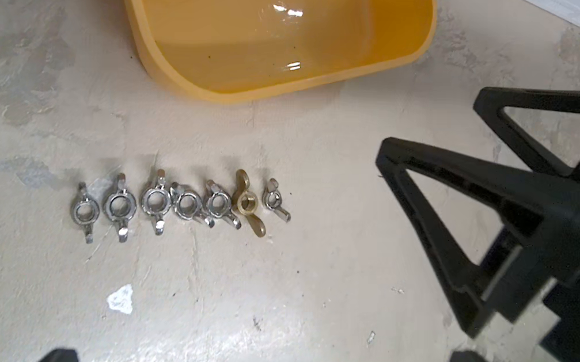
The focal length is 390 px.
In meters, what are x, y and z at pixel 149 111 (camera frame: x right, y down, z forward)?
(-0.098, -0.045, 0.260)

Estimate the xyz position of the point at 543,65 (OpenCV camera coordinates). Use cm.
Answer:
(33.8, -14.6, 52.9)

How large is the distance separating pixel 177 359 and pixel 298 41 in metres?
0.245

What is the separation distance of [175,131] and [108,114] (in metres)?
0.045

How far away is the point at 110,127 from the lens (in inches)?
9.74

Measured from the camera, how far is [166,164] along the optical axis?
26.6cm

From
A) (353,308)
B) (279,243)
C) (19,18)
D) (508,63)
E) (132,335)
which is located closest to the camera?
(19,18)

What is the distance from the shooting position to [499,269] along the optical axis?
0.151 m

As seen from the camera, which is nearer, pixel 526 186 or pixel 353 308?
pixel 526 186

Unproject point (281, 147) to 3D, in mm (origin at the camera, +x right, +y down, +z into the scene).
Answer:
(-9, -26, 314)

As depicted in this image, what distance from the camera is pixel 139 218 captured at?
10.14 inches

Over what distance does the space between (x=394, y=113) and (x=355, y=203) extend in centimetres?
9.5

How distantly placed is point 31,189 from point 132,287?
0.085 metres

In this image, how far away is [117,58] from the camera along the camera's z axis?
249 millimetres

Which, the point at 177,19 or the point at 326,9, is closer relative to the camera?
the point at 177,19

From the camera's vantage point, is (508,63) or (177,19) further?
(508,63)

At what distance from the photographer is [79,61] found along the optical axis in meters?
0.238

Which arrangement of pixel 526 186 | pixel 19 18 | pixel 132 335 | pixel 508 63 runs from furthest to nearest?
pixel 508 63 → pixel 132 335 → pixel 19 18 → pixel 526 186

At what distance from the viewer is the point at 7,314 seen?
21.9 centimetres

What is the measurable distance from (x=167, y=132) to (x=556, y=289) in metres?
0.228

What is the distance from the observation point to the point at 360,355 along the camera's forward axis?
1.177 feet

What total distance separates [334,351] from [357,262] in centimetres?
7.3

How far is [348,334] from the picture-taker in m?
0.351
